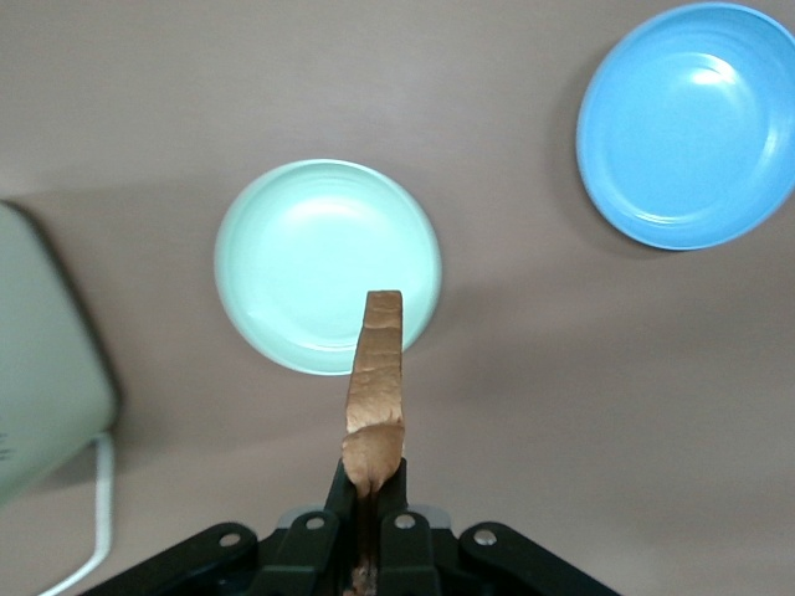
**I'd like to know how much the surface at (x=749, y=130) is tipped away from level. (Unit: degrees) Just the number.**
6

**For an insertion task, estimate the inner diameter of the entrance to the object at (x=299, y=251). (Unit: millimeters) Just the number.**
188

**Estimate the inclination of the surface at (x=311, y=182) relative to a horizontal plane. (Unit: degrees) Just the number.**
23

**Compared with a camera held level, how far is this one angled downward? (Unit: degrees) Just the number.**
77

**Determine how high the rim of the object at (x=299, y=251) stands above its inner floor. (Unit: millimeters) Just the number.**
16

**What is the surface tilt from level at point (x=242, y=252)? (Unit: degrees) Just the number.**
27

